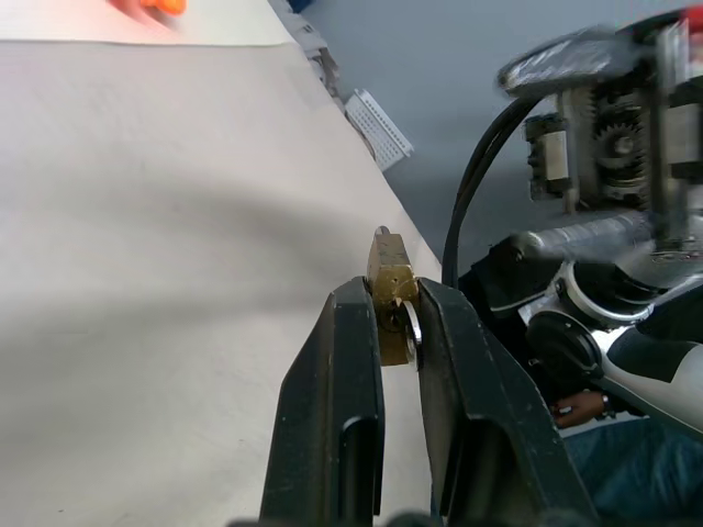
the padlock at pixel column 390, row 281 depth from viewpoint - 93 mm.
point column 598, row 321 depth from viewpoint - 341 mm.
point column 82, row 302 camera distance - 171 mm.
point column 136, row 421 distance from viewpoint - 167 mm.
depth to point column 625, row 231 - 141 mm.
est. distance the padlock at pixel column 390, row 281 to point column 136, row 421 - 131 mm.
